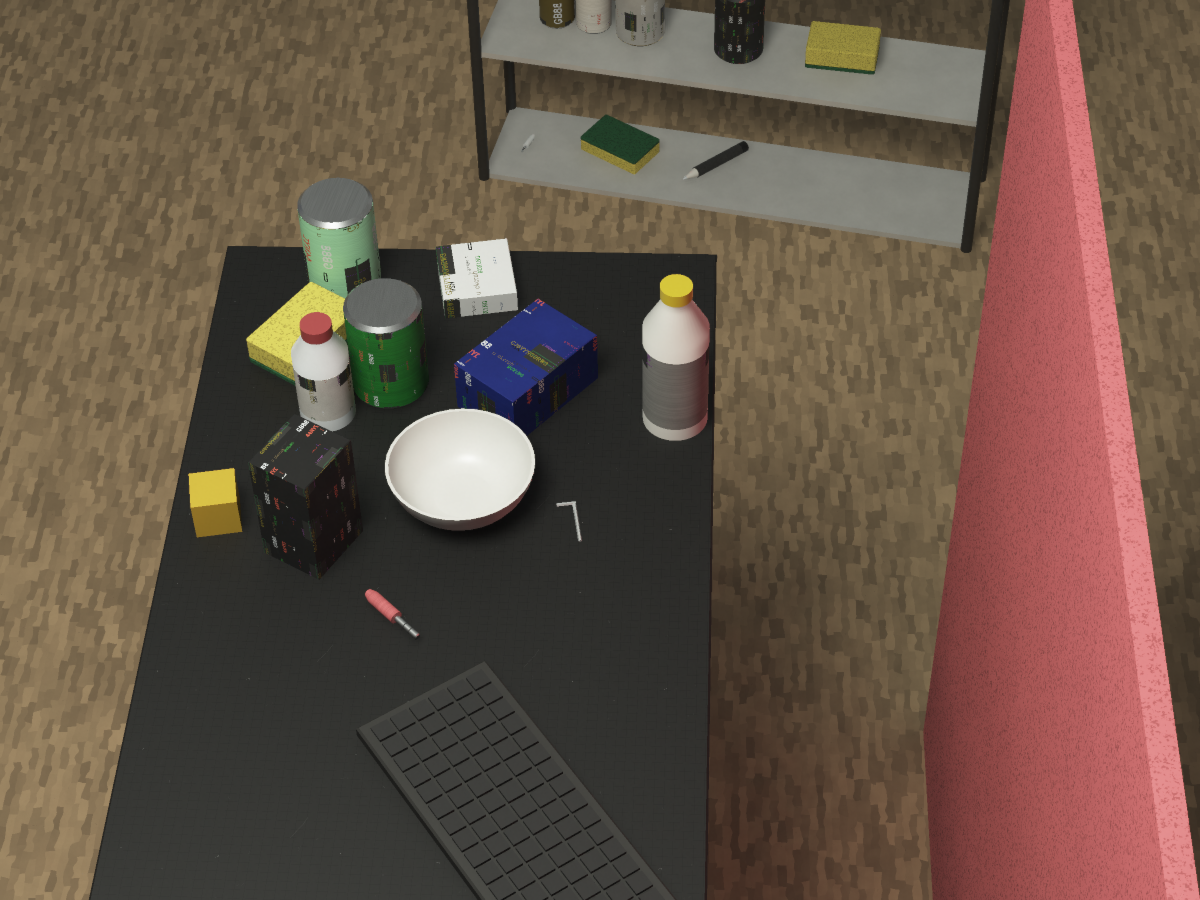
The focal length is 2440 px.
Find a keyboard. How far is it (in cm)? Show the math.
Position in the image: (504, 797)
Endpoints: (452, 865), (572, 769)
Size in the image = √((572 − 452)² + (865 − 769)²) = 154 px
Actual size ≈ 13.2 cm
Depth = focal length × actual size / size in the image = 2440 × 13.2 / 154 = 209.1 cm
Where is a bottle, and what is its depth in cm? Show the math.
Position in the image: (675, 363)
Endpoints: (642, 357), (708, 357)
Size in the image = 708 − 642 = 66 px
Actual size ≈ 6.1 cm
Depth = focal length × actual size / size in the image = 2440 × 6.1 / 66 = 225.5 cm
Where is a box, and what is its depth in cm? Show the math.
Position in the image: (306, 496)
Endpoints: (294, 414), (317, 578)
Size in the image = √((317 − 294)² + (578 − 414)²) = 166 px
Actual size ≈ 15.2 cm
Depth = focal length × actual size / size in the image = 2440 × 15.2 / 166 = 223.4 cm
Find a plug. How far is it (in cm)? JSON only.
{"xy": [389, 611], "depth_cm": 216.8}
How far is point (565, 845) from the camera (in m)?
1.99
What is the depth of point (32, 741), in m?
3.11
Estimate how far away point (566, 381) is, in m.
2.33
